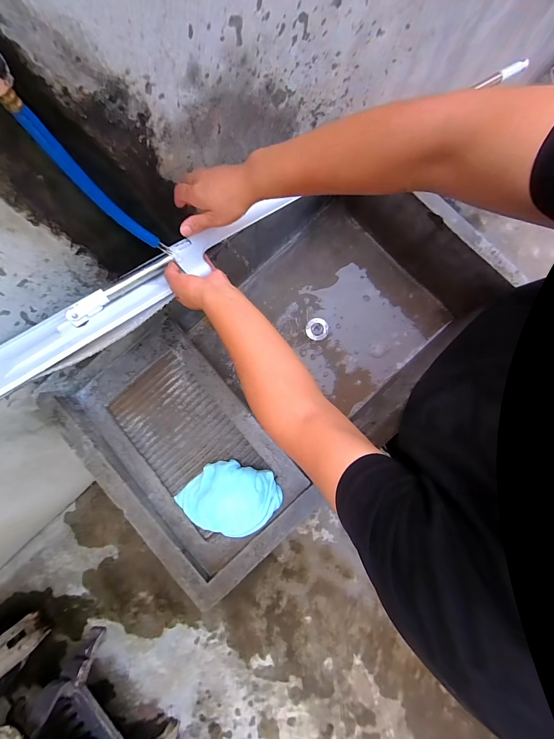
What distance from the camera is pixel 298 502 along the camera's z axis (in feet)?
1.77

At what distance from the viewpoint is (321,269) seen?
0.79 m

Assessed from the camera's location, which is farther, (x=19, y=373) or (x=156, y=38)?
(x=19, y=373)

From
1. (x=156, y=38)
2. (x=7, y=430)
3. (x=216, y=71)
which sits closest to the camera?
(x=156, y=38)

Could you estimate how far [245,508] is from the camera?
54.3cm

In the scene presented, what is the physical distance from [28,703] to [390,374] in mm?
1802

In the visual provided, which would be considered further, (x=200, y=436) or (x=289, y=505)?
(x=200, y=436)

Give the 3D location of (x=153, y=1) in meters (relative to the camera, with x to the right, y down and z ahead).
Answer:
(-0.122, -0.364, 0.296)

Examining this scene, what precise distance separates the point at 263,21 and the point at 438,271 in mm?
545

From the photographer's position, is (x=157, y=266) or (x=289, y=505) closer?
(x=157, y=266)

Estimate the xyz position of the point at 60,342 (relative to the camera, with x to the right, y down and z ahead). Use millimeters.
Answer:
(-321, -40, 442)

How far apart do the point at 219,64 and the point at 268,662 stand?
5.964 ft

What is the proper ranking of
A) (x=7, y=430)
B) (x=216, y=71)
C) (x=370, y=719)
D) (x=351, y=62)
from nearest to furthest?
(x=216, y=71), (x=351, y=62), (x=7, y=430), (x=370, y=719)

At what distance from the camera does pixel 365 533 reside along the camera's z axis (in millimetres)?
274

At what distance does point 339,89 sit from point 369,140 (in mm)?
406

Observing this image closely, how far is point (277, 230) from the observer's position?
30.63 inches

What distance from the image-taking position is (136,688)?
121.7 centimetres

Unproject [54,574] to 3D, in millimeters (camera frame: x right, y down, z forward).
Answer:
(-971, 894, 1303)

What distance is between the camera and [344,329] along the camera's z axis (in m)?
0.76

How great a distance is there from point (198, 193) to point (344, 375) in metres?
0.51

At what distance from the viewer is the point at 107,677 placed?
1.22m

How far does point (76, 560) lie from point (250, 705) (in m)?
0.93

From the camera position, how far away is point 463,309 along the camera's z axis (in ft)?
2.30
